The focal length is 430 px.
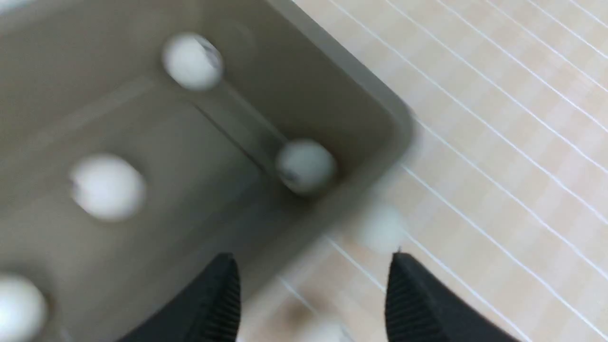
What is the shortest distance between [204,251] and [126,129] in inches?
4.35

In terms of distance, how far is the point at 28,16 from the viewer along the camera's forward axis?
0.818 feet

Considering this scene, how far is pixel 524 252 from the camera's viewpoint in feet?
1.203

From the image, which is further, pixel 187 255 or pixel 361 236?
pixel 361 236

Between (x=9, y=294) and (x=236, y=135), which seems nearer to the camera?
(x=9, y=294)

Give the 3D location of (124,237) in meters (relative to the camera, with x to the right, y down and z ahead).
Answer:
(-0.124, 0.042, 0.295)

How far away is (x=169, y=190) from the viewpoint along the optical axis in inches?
12.40

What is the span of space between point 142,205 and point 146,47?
127 mm

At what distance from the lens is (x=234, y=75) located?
355 millimetres

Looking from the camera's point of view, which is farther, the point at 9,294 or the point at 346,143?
the point at 346,143

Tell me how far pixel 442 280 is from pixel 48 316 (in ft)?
0.907

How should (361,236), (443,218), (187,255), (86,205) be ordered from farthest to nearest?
1. (443,218)
2. (361,236)
3. (187,255)
4. (86,205)

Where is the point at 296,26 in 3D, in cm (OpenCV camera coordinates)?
(-0.6, -10.0, 28.6)

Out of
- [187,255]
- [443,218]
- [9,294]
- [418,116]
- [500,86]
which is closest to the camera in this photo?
[9,294]

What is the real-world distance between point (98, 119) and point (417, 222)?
0.857 feet

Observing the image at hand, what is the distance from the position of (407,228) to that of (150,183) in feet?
0.663

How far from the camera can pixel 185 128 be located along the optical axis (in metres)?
0.337

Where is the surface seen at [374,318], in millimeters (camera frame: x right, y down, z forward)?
(50, 104, 314)

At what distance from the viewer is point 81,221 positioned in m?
0.292

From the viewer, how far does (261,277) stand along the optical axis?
21.6cm

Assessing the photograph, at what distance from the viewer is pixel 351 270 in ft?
1.062

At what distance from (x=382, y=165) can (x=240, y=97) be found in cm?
15.4

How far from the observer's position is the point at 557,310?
355mm
